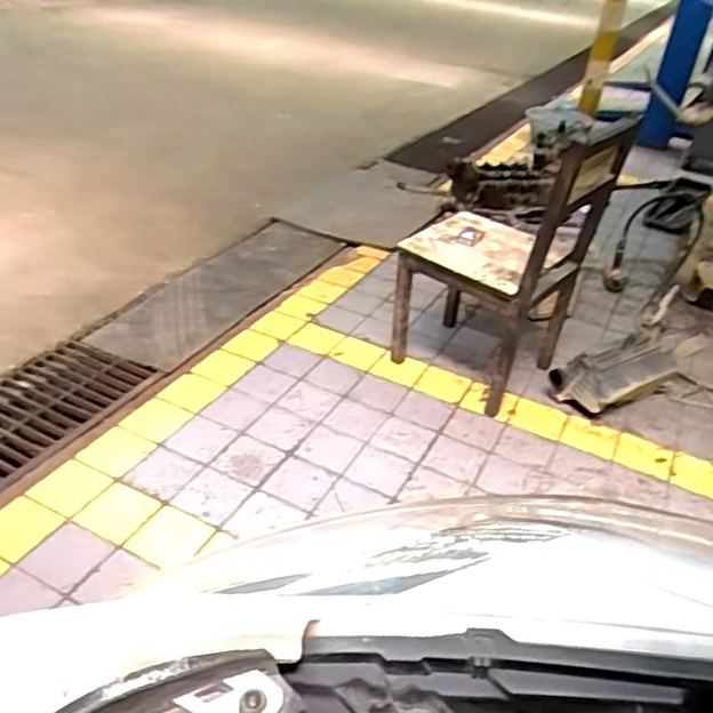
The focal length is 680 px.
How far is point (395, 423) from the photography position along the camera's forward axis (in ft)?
6.23

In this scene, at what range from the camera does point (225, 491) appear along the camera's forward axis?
1.70m

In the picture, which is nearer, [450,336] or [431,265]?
[431,265]

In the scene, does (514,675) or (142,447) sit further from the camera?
(142,447)

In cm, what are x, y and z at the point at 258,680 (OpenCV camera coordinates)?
(-5.5, 18.3, 38.4)

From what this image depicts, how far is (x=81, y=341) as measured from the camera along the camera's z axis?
224.9cm

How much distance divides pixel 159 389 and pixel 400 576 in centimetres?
163.7

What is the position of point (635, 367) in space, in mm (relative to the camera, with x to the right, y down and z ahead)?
(790, 31, 1922)

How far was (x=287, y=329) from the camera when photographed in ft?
7.46

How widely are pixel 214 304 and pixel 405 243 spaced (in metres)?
0.86

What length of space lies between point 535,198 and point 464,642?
2358mm

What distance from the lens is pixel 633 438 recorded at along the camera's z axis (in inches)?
75.49

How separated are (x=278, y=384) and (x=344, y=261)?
31.43 inches

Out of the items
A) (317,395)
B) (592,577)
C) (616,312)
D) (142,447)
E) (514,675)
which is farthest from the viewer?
(616,312)

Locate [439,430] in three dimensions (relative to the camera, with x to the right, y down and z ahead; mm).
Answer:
(231, 205, 1893)

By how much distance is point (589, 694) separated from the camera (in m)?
0.38

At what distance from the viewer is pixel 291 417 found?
1.91m

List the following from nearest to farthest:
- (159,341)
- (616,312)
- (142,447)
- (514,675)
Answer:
(514,675) < (142,447) < (159,341) < (616,312)

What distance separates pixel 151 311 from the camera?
2.30 metres

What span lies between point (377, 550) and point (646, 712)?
20.4 cm

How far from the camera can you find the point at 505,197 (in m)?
2.53

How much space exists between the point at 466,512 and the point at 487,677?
130 millimetres

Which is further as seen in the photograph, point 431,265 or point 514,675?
point 431,265
